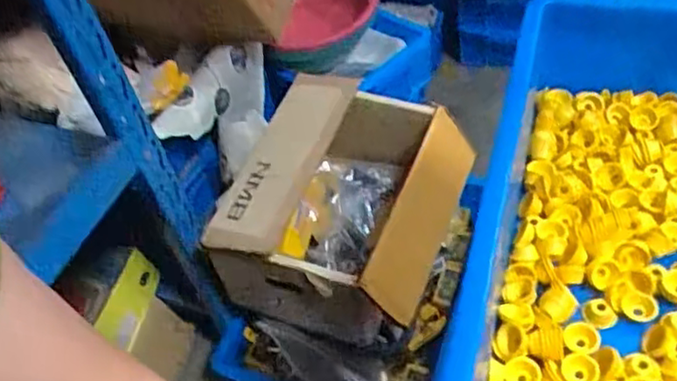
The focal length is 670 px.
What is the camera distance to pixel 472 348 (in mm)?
376

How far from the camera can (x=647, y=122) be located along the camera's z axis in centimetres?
60.1

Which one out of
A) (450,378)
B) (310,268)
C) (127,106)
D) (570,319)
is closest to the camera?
(450,378)

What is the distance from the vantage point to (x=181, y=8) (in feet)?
3.266

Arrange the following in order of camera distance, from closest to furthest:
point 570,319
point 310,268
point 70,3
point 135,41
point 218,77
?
point 570,319 → point 70,3 → point 310,268 → point 218,77 → point 135,41

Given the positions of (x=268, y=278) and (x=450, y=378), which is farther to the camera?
(x=268, y=278)

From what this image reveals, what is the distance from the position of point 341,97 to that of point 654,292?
0.519 meters

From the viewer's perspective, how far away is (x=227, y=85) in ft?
3.286

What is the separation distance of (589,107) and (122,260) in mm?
743

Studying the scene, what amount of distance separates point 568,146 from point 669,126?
88 mm

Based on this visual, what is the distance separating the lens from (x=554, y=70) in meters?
0.619

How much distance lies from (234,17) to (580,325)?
2.166 ft

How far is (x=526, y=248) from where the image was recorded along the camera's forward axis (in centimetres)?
53.5

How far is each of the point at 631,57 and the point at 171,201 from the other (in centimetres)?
57.1

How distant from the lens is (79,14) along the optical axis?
66.9cm

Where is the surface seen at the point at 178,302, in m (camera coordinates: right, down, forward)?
(-0.261, 0.184, 1.102)

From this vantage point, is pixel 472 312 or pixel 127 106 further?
pixel 127 106

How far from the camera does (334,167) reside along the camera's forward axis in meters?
0.999

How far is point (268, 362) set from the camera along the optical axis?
106.4 cm

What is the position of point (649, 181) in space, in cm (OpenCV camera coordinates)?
(25.9, -0.8, 56.2)

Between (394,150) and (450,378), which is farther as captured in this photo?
(394,150)

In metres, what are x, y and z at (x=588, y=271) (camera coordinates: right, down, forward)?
(0.190, 0.062, 0.514)

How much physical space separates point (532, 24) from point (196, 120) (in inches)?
22.07
